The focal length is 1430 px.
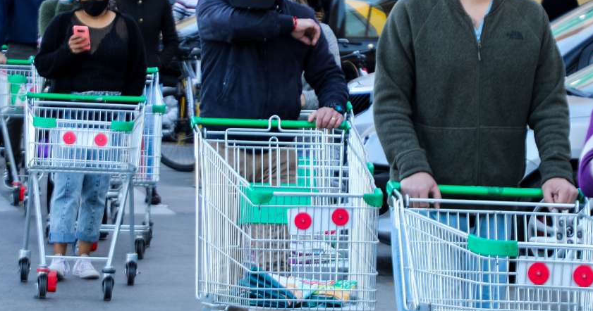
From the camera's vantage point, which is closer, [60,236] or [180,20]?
[60,236]

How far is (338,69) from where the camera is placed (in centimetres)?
702

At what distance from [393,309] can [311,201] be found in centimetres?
319

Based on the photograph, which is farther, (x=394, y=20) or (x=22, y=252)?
(x=22, y=252)

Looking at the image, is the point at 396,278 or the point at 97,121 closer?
the point at 396,278

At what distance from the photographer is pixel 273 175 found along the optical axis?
21.8 ft

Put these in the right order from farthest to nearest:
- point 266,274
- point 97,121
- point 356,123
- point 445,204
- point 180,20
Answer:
point 180,20, point 356,123, point 97,121, point 266,274, point 445,204

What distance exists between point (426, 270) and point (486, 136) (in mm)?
730

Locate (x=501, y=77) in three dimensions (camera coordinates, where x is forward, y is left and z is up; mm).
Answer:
(4886, -701, 269)

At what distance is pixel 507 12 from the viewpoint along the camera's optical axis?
4.96 metres

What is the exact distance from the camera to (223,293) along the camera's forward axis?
581 cm

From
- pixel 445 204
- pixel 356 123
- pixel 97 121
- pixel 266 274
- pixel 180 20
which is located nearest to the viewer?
pixel 445 204

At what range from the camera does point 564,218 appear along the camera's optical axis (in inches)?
176

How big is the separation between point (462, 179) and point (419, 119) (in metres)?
0.26

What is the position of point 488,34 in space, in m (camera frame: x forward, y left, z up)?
(4.89, -0.66, 0.42)

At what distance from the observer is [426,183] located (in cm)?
460

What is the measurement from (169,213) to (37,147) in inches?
138

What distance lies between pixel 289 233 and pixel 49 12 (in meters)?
5.17

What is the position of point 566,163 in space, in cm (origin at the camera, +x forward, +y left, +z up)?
(491, -93, -3)

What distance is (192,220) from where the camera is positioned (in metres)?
11.5

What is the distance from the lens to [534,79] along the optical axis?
4978mm

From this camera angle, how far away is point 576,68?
10.8m

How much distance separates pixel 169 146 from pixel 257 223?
29.6 feet
